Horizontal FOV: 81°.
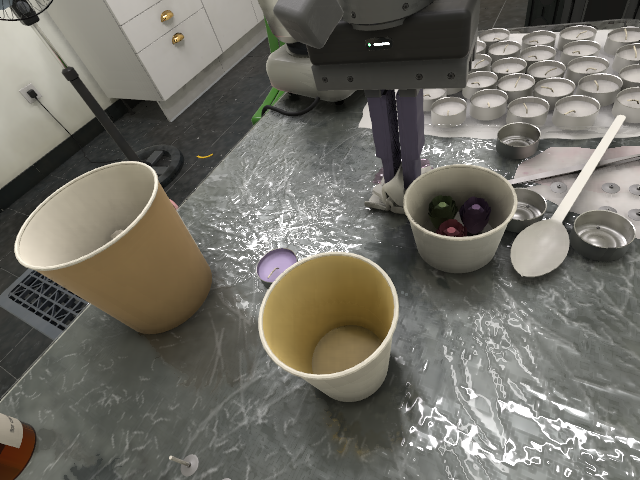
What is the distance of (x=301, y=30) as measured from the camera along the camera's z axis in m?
0.191

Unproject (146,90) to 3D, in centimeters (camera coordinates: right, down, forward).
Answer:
(-105.0, -90.5, 226.5)

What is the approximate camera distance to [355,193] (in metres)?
0.376

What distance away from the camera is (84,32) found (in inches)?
83.59

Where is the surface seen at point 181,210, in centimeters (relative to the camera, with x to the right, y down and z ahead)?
(-15.8, -3.4, 42.6)

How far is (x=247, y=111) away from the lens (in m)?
2.253

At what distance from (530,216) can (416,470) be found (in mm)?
214

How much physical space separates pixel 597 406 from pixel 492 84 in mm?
333

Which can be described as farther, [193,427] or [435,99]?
[435,99]

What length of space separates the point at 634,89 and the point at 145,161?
2.102 m

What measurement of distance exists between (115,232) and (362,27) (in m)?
0.265

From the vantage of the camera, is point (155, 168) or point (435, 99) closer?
point (435, 99)

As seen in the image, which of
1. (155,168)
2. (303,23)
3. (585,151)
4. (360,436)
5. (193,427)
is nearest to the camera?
(303,23)

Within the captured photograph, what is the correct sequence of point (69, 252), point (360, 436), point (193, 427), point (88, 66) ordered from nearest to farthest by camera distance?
1. point (360, 436)
2. point (193, 427)
3. point (69, 252)
4. point (88, 66)

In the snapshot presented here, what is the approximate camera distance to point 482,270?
28.7 cm

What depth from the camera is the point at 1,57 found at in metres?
2.018

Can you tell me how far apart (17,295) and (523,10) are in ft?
9.400

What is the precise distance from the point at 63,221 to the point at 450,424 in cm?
32.2

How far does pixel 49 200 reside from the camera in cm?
29.2

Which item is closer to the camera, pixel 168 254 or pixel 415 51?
pixel 415 51

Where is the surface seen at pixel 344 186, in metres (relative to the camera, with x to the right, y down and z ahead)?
(0.025, -0.055, 0.387)

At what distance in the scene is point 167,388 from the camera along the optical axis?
28.5 cm

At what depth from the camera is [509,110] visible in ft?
1.263
